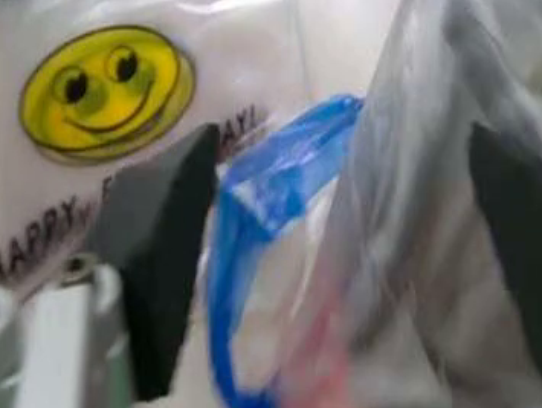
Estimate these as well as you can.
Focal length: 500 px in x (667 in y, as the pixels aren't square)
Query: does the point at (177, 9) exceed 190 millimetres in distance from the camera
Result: yep
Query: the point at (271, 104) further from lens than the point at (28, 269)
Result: yep
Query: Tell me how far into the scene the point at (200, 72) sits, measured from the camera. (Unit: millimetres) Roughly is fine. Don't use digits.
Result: three hundred eighty-two millimetres
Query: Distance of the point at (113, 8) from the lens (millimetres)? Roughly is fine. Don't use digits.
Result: three hundred forty-four millimetres
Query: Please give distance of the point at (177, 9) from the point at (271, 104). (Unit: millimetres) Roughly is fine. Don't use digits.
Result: one hundred three millimetres
